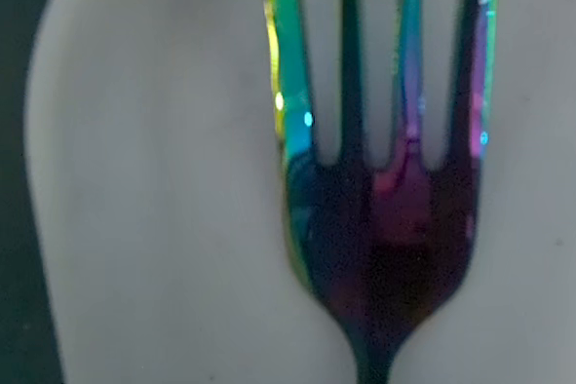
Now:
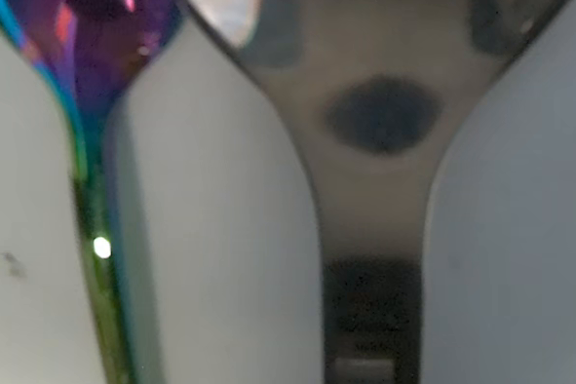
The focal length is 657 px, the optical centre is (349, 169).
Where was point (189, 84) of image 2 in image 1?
[461, 325]
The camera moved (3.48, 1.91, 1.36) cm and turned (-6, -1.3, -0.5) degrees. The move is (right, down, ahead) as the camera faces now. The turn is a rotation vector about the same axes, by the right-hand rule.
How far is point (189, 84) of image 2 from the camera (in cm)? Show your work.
Same point in image 1: (461, 325)
Lens distortion: small, but non-square pixels can throw off triangulation
Estimated depth ≈ 7.4 cm
